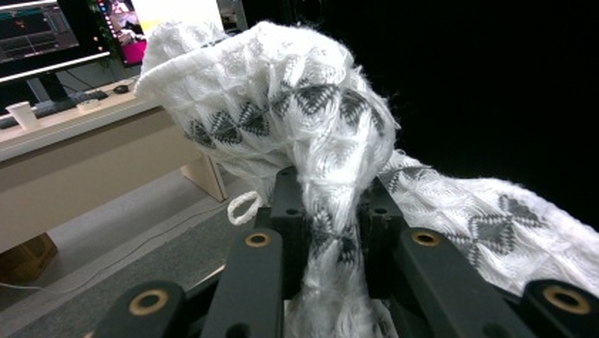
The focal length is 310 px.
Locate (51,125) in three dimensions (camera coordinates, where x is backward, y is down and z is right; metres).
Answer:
(-1.237, -0.175, -0.998)

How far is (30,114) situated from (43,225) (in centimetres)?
47.5

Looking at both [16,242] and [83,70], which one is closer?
[16,242]

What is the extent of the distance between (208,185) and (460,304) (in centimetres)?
200.9

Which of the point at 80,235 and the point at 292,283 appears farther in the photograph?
the point at 80,235

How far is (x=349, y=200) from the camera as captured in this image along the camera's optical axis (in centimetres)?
8.0

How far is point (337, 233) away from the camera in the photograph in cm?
7.7

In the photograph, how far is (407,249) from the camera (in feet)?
0.22

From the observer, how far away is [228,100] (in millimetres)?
102

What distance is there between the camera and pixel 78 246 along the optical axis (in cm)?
178.2

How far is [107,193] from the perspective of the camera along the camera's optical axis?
146.4 cm

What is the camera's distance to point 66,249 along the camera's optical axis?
1775 millimetres

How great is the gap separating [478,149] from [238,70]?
0.90 meters

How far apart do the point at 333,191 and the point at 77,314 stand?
1.73m

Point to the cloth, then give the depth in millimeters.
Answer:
(312, 127), 87 millimeters

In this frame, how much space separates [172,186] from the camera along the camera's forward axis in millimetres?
2202

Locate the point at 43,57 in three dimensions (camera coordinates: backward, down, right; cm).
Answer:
(-150.3, -54.7, -125.3)

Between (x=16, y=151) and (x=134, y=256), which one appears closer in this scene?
(x=16, y=151)
